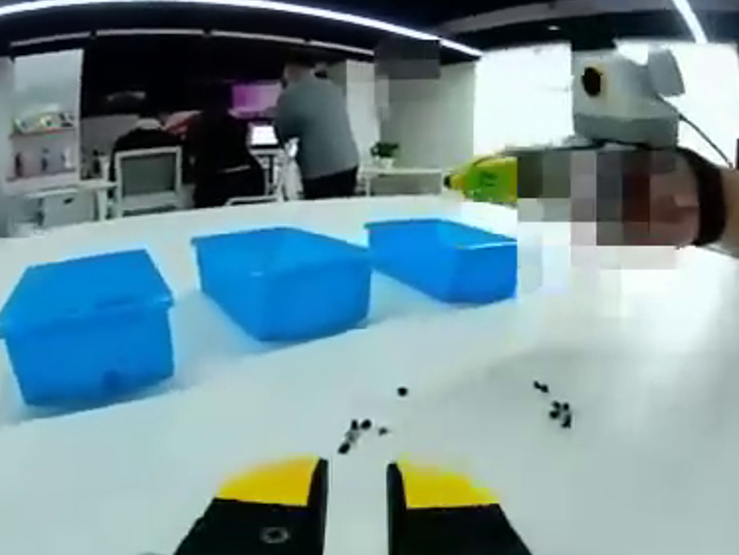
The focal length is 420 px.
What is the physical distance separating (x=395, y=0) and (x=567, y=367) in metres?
4.35

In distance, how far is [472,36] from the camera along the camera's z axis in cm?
439.7

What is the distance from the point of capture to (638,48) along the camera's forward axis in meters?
3.41

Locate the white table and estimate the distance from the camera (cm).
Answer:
[633, 353], 28.7 cm

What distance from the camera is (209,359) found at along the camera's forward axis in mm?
271

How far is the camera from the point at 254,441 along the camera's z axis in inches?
7.61

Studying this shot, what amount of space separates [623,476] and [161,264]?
540 mm

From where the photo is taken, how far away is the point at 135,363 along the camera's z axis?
22.7 centimetres

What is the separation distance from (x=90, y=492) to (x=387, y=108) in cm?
560.7

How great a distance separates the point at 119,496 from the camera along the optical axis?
5.54 inches

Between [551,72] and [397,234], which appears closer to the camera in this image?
[397,234]

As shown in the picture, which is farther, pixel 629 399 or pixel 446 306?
pixel 446 306

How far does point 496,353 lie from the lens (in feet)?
0.97

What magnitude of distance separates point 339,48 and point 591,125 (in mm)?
5442

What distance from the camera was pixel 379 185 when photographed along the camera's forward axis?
4354mm

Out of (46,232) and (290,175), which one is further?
(290,175)

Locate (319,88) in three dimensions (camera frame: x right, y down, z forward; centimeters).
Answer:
(-29.4, -116.7, 237.7)

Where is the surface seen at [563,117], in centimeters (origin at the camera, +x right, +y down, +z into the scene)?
(223.8, -179.5, 414.9)
